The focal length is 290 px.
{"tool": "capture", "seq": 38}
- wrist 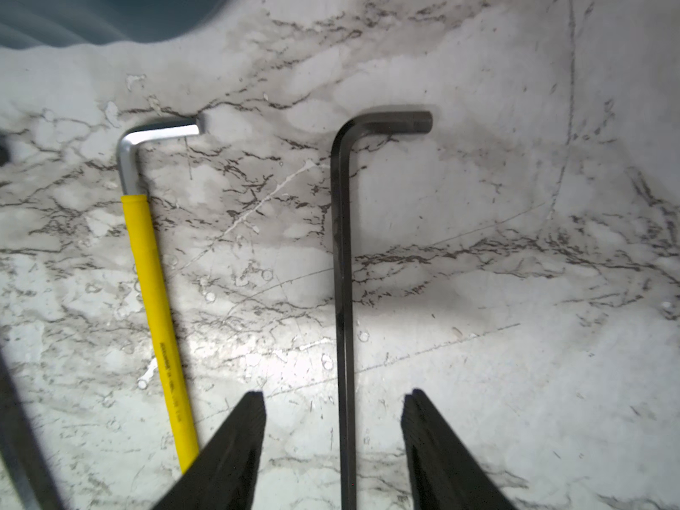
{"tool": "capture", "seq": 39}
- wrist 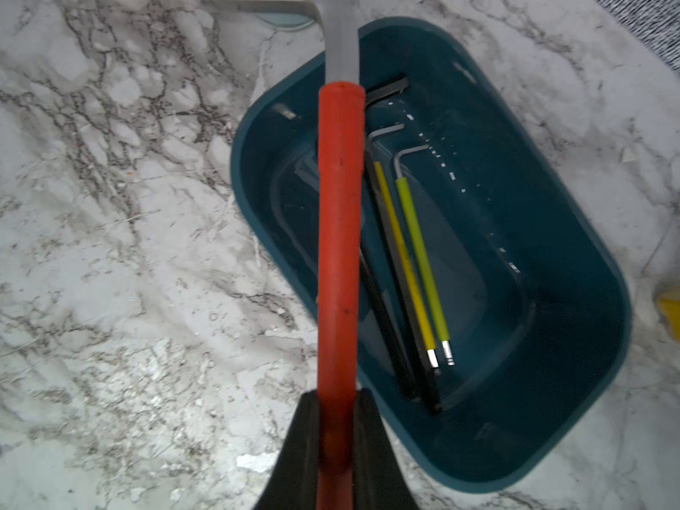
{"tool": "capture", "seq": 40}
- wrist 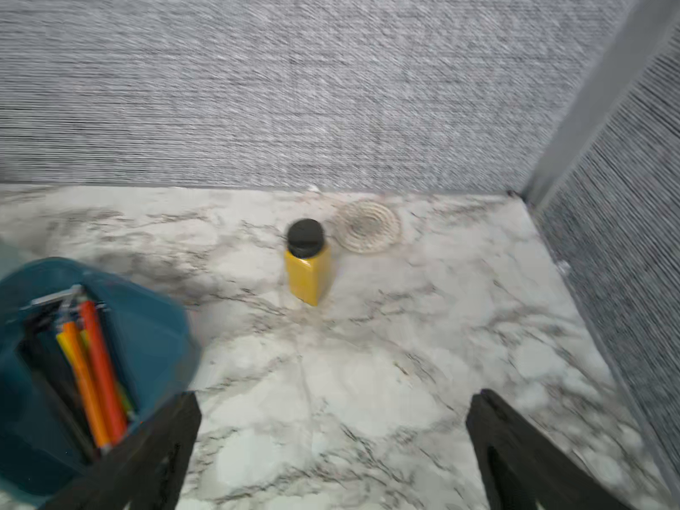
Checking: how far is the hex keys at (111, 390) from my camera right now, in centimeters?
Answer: 29.9cm
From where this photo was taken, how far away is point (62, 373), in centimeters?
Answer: 32.1cm
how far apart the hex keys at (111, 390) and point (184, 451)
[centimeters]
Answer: 29.4cm
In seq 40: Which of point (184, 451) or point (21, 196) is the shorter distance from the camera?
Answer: Point (184, 451)
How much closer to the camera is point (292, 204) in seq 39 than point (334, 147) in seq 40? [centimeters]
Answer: 21.7cm
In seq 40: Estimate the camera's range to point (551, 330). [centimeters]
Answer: 36.0cm
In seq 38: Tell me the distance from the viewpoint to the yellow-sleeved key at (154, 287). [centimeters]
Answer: 12.8cm
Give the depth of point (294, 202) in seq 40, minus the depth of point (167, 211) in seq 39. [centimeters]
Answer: 28.2cm
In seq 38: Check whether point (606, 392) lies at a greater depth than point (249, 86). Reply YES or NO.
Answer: YES
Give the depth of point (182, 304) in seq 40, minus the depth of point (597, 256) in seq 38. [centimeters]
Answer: 23.7cm
